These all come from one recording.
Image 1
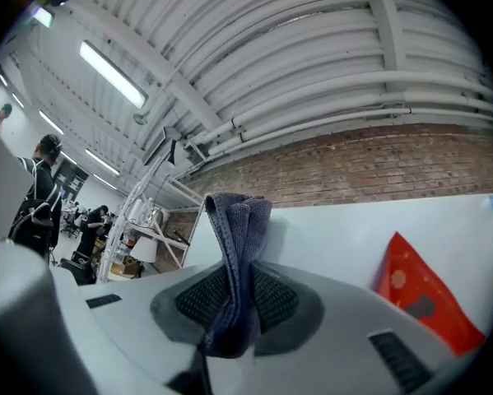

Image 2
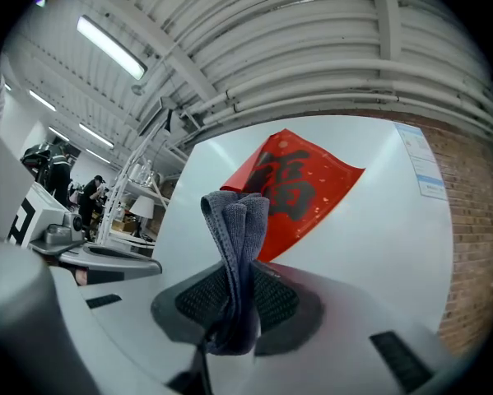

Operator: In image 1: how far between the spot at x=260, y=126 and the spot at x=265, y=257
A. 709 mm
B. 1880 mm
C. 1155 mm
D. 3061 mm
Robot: C
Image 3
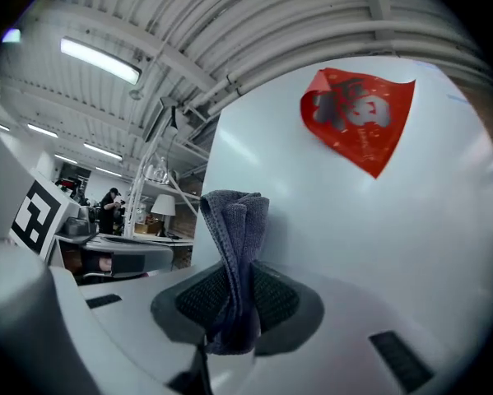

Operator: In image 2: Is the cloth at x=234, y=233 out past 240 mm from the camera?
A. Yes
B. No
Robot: B
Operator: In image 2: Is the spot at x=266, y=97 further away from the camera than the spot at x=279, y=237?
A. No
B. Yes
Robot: B
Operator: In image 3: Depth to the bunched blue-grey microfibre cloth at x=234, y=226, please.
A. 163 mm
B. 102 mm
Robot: B
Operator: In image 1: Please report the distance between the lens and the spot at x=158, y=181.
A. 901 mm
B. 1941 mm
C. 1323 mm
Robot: A
